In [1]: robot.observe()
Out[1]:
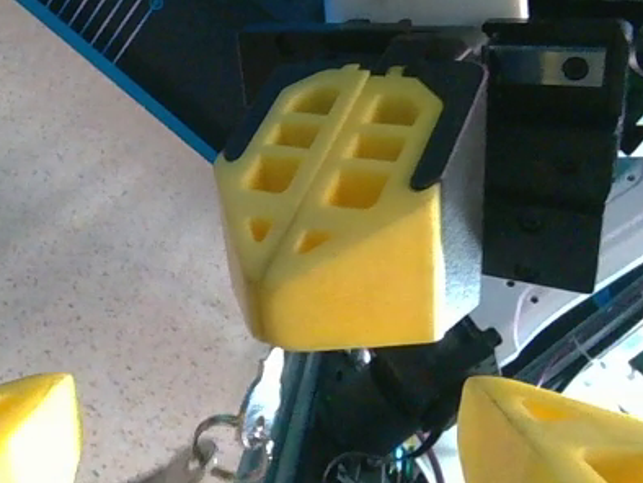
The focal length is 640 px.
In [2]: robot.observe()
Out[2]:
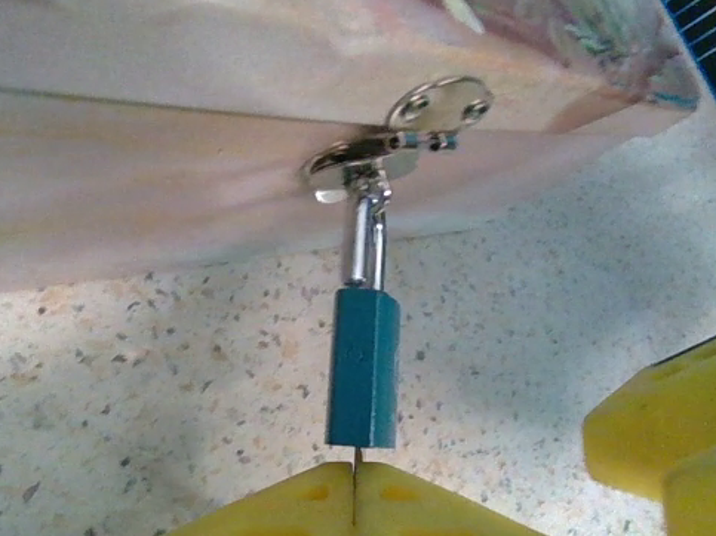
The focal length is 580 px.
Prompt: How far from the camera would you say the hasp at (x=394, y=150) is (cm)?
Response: Maybe 9.7 centimetres.

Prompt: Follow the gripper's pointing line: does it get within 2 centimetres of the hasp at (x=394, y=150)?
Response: No

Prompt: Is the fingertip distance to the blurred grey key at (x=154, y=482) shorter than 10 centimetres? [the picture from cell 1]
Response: No

